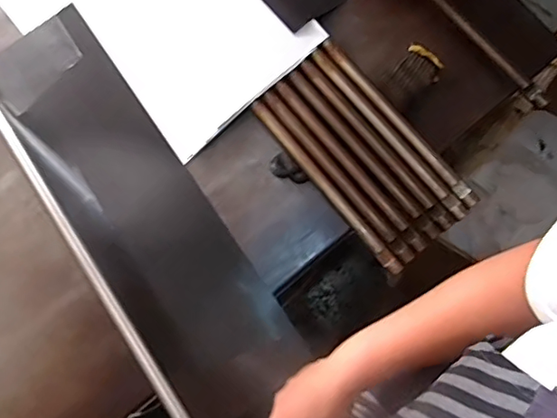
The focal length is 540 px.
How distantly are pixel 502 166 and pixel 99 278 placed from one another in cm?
88.4

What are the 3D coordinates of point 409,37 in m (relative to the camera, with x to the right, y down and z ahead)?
(0.158, -0.207, 0.645)

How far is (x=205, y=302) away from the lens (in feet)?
2.004

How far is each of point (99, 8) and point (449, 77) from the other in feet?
1.479

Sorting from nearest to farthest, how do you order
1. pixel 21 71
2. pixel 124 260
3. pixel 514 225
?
pixel 124 260 → pixel 21 71 → pixel 514 225

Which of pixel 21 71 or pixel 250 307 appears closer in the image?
pixel 250 307

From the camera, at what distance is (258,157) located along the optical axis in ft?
2.127

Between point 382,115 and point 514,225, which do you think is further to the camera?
point 514,225

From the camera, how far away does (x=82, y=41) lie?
0.696 meters

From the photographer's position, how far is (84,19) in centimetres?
70.1

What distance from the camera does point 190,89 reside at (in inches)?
26.50

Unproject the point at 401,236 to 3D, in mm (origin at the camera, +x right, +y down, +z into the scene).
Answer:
(139, 31, 607)

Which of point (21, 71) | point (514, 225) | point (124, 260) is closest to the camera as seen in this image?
point (124, 260)

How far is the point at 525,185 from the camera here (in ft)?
3.761

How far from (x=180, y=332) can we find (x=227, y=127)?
0.244 m

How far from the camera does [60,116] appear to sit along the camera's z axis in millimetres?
674

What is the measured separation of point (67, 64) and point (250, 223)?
1.018 feet

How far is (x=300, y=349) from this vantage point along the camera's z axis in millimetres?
602

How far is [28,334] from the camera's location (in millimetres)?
653

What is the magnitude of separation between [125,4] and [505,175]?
0.838 m

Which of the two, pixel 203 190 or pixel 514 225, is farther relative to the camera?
pixel 514 225

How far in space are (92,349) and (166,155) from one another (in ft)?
0.807

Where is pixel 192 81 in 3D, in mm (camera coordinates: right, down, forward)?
(-107, -158, 674)
